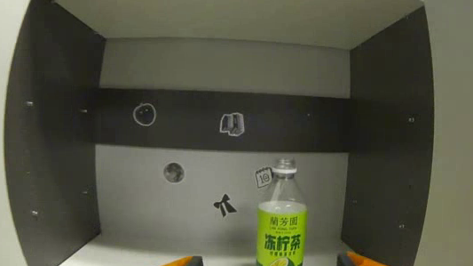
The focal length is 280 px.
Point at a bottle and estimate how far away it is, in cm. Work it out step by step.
Position in the image: (280, 237)
Opposite edges: (256, 226), (306, 227)
Span in pixels = √((306 - 256)² + (227 - 226)²) = 50 px
True span ≈ 6.0 cm
Depth = focal length · true span / span in pixels = 280 · 6.0 / 50 = 33.6 cm
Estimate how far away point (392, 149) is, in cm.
38.2
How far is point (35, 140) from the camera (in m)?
0.280
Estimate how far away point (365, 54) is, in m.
0.485
